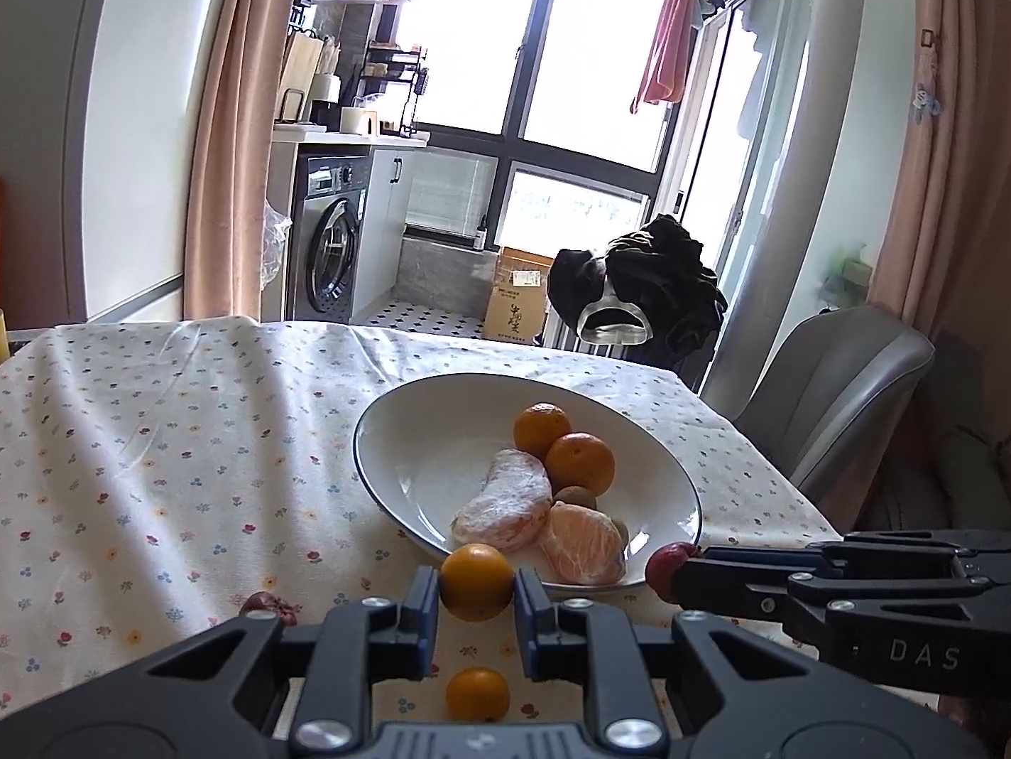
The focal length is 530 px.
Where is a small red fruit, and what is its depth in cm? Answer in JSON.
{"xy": [667, 565], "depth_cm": 18.1}
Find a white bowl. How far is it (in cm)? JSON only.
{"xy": [414, 435], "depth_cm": 33.2}
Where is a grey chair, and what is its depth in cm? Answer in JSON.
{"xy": [833, 385], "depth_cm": 98.5}
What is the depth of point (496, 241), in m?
2.75
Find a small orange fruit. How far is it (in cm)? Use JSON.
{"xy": [476, 580], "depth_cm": 13.6}
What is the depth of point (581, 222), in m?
2.66
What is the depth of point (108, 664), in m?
0.17
